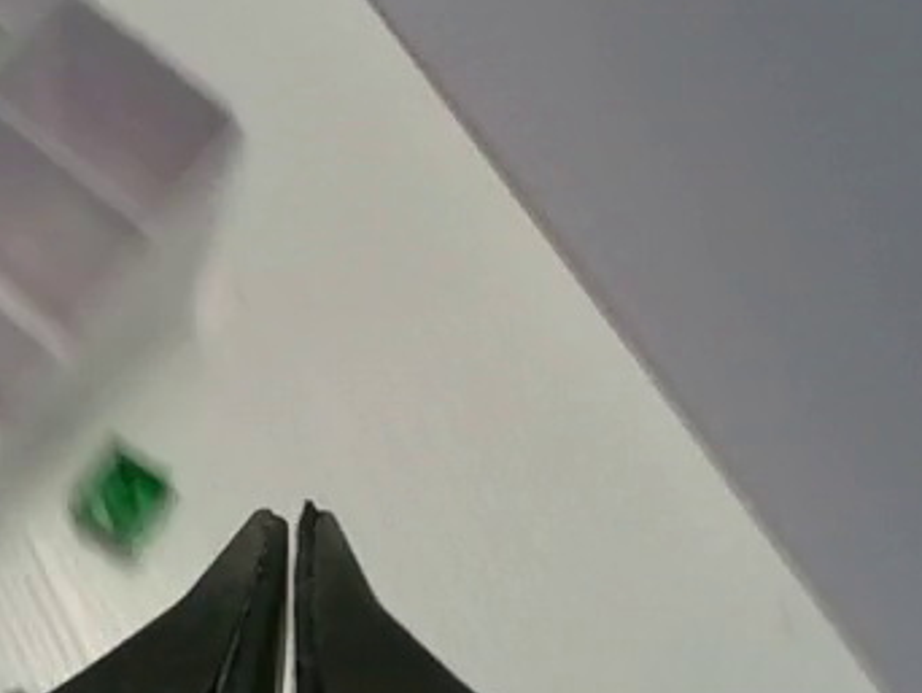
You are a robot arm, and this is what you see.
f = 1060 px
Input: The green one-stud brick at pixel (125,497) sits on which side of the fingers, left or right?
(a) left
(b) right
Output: (a)
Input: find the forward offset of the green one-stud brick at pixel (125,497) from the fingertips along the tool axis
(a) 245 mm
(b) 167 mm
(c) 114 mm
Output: (b)
